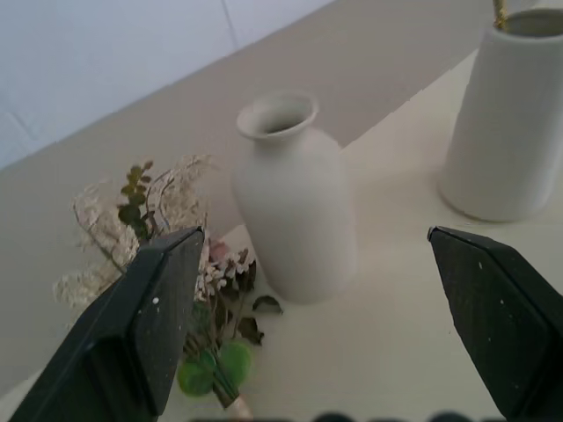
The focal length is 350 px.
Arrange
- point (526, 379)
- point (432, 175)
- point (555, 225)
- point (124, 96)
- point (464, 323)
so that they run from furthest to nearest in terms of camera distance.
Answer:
point (124, 96) → point (432, 175) → point (555, 225) → point (464, 323) → point (526, 379)

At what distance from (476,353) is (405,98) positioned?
427mm

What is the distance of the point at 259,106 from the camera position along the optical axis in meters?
0.210

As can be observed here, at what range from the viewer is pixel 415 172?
13.51 inches

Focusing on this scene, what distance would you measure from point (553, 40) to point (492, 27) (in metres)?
0.037

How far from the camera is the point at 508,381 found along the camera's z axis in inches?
2.69

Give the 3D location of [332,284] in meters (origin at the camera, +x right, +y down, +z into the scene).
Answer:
(0.039, 0.054, 0.258)

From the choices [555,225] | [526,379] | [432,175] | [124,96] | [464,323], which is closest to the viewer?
[526,379]

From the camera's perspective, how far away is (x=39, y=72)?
503 mm

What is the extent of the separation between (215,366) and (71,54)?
1.740ft

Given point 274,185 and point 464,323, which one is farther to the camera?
point 274,185

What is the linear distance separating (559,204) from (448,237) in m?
0.265

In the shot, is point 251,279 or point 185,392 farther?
point 251,279

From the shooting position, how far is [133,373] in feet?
0.204

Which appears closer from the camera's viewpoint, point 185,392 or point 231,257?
point 185,392

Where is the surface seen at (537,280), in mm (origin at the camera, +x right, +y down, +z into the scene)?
(50, 13, 67)

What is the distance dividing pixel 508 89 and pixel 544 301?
0.667ft

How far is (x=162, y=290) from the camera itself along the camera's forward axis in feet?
0.230

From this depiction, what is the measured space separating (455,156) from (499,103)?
58 millimetres

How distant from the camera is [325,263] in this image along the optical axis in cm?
24.1

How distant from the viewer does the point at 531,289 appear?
0.065 metres

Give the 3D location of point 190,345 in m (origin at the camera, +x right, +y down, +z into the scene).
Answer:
(-0.057, 0.085, 0.219)

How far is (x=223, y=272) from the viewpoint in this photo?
0.263 m
